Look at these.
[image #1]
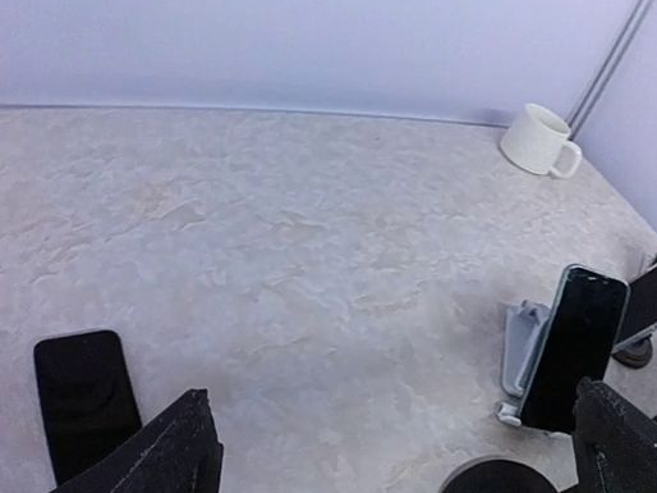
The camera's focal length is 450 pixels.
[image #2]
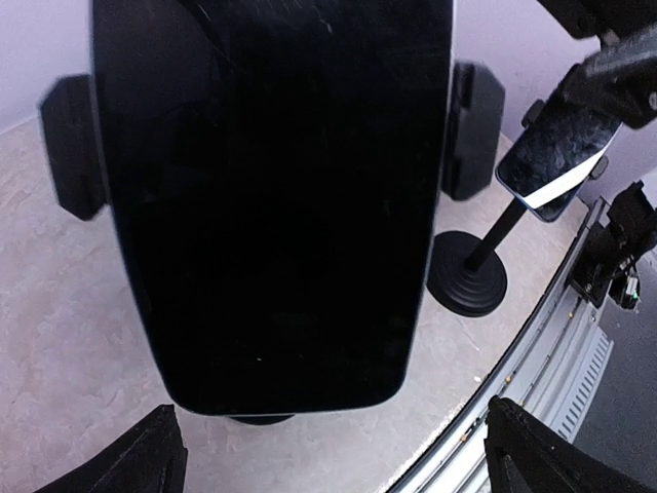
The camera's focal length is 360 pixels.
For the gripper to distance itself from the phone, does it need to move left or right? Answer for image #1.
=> right
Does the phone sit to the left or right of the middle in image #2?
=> right
